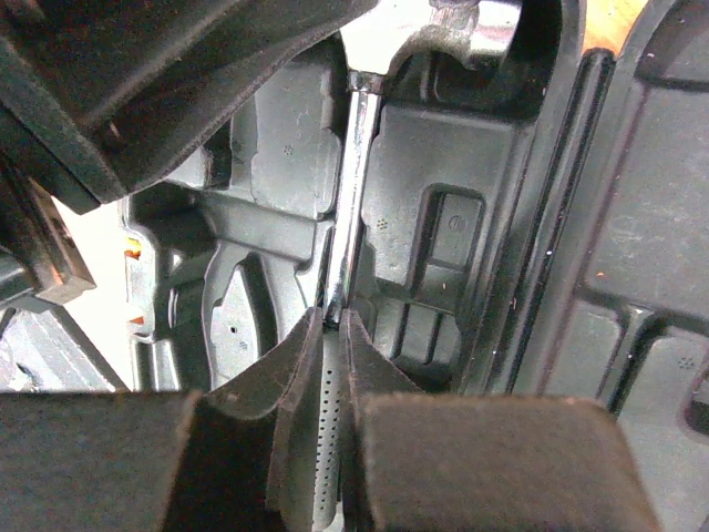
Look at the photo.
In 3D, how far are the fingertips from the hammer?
Approx. 3.8 inches
